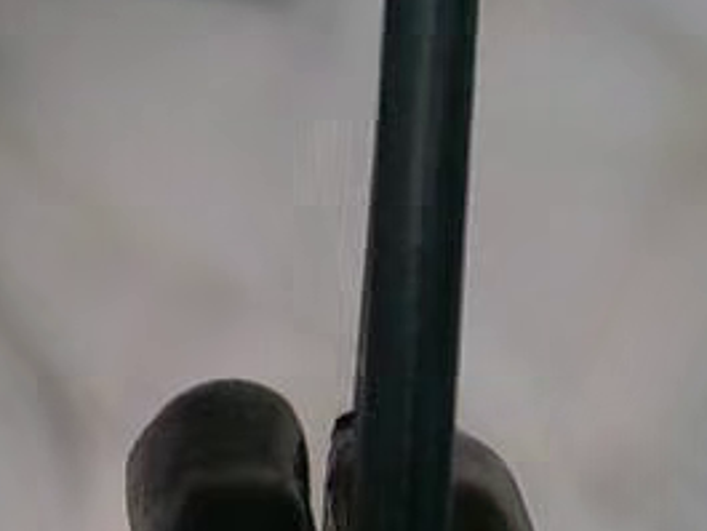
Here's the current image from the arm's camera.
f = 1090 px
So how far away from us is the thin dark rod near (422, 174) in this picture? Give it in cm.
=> Approximately 6.3 centimeters.
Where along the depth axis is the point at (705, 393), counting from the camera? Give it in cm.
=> Approximately 65.1 centimeters.
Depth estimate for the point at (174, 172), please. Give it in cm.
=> Approximately 79.4 centimeters.
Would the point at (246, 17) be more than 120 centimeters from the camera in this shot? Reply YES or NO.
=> NO.
